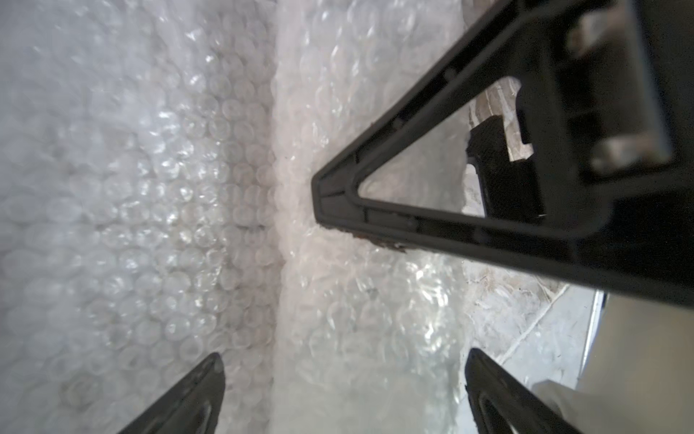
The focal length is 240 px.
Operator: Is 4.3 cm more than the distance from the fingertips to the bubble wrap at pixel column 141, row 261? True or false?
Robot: false
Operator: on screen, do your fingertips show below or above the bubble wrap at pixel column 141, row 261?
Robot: below
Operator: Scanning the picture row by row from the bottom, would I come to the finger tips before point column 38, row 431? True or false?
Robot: false
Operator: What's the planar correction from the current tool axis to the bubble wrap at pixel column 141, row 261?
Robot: left: 9.2 cm, then up: 2.5 cm
